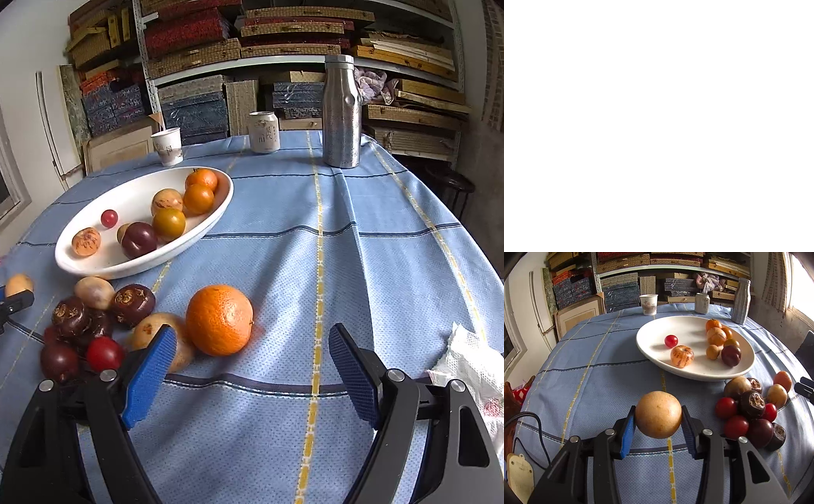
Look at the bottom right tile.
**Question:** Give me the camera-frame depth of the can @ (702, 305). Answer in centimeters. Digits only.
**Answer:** 42.4

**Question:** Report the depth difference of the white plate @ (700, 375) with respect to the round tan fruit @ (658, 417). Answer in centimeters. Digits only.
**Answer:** 5.4

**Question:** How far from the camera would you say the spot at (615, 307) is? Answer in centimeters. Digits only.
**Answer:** 112.0

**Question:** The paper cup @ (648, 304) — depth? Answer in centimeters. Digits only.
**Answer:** 40.7

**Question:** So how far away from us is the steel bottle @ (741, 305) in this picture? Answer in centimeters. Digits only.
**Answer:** 34.7

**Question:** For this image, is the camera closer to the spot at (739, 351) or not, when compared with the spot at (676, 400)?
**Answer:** no

